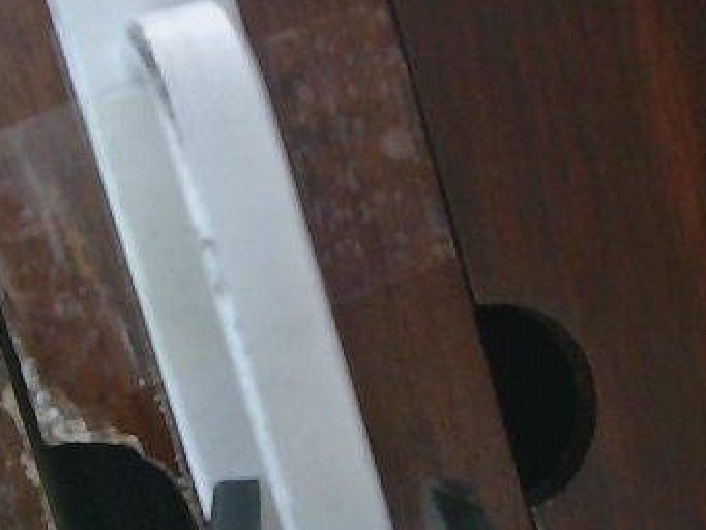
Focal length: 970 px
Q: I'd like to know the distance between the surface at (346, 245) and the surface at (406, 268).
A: around 0.012 metres
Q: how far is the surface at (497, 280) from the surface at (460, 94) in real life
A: around 0.035 metres
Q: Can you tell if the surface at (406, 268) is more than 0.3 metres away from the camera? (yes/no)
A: no
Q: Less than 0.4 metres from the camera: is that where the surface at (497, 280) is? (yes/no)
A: yes
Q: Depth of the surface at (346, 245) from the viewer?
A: around 0.172 metres
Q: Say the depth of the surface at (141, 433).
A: around 0.160 metres
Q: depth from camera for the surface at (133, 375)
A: around 0.159 metres
